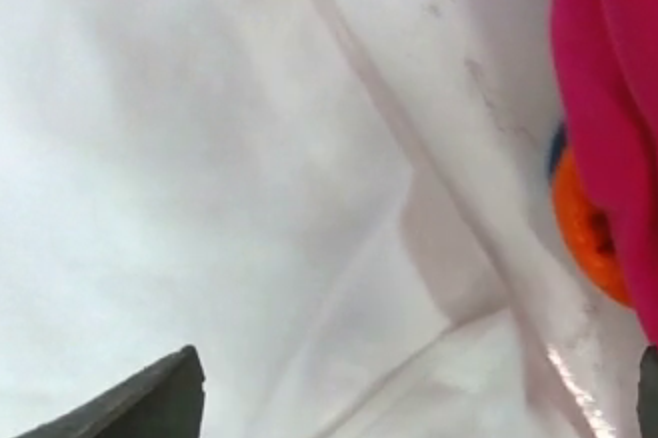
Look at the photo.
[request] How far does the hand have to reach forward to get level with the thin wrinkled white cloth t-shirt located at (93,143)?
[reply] The thin wrinkled white cloth t-shirt located at (93,143) is 3.0in ahead.
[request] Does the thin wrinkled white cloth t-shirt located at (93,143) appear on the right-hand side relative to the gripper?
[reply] nope
